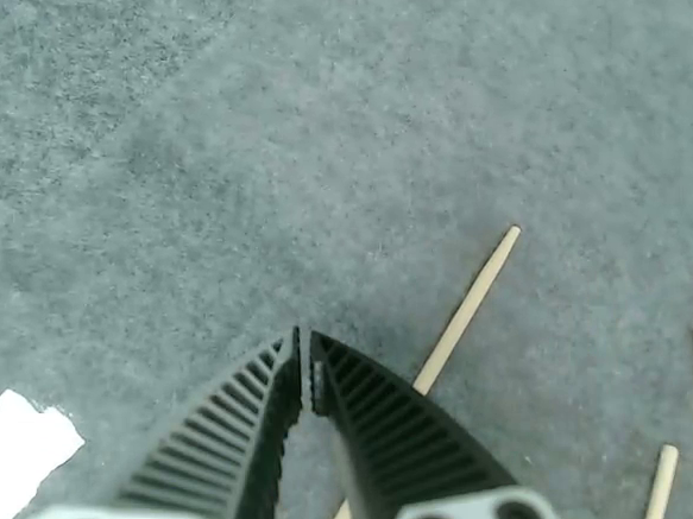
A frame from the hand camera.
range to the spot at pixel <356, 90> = 212 millimeters
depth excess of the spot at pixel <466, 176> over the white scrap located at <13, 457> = 55 millimeters
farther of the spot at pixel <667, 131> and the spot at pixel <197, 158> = the spot at pixel <667, 131>
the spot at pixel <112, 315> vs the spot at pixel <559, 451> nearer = the spot at pixel <112, 315>
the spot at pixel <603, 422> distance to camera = 218 millimeters
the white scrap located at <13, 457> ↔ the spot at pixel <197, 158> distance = 113 millimeters
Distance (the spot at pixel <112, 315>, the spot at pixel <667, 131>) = 248 millimeters
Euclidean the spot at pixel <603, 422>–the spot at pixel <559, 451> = 23 millimeters
